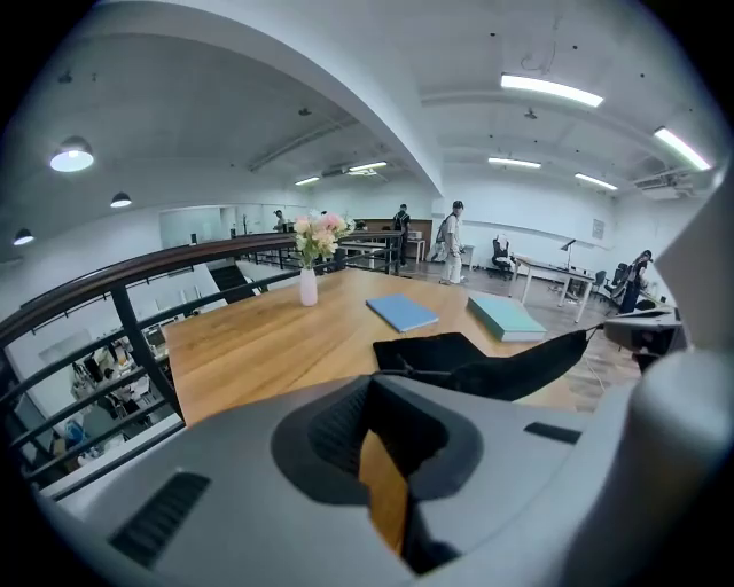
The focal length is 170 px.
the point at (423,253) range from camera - 4.98 metres
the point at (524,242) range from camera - 3.53 metres
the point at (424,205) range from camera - 4.51 metres
